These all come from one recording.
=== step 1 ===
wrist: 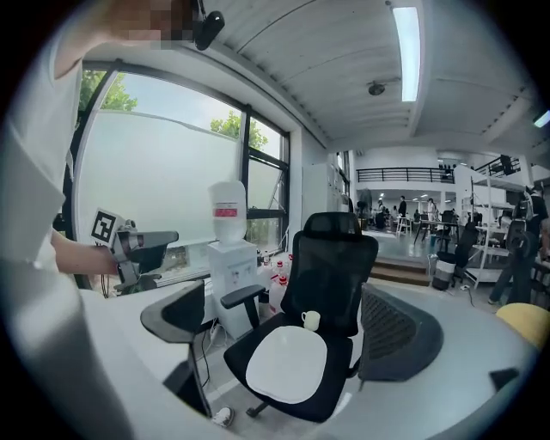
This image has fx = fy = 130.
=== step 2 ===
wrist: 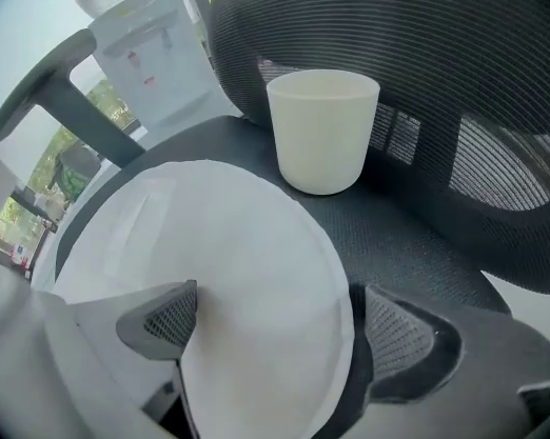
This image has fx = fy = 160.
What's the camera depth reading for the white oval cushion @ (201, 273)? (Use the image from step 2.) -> Around 0.10 meters.
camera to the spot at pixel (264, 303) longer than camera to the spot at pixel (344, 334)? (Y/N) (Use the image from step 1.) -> Y
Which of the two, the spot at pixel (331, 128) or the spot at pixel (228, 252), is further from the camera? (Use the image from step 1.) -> I think the spot at pixel (331, 128).
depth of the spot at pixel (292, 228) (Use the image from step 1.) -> I'd estimate 2.18 meters.
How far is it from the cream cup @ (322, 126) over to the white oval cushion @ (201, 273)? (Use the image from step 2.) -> About 0.13 meters.
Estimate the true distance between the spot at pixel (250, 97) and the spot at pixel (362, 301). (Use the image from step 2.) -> Just about 0.26 meters.
